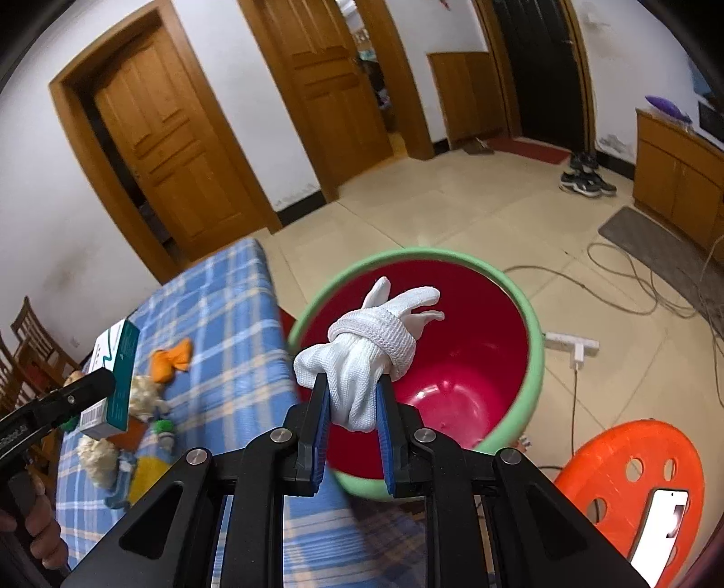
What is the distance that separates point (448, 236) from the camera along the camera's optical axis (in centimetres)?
120.9

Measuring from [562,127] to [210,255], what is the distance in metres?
3.16

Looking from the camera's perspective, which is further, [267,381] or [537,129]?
[537,129]

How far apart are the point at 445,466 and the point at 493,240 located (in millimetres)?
1224

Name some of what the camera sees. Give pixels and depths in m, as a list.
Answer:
- red bin [536,358]: 0.163 m
- white glove [371,344]: 0.117 m

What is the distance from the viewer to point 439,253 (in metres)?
0.28

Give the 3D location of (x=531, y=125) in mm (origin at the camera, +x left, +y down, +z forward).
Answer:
(-1624, -1703, 1776)

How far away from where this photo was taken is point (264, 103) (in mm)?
1305

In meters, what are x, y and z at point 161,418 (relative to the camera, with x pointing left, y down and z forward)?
(0.199, 0.112, 0.220)

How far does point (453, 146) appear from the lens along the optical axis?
6.461 ft

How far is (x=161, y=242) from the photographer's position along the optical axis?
2.04 m

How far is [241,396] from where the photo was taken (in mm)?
225

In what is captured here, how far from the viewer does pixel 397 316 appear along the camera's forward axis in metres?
0.13

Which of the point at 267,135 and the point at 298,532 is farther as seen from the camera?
the point at 267,135

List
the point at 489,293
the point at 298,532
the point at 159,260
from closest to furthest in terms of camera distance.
the point at 298,532 → the point at 489,293 → the point at 159,260

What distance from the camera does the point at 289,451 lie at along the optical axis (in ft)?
0.23

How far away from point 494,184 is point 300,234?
4.101 ft

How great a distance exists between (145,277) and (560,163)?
3107 millimetres
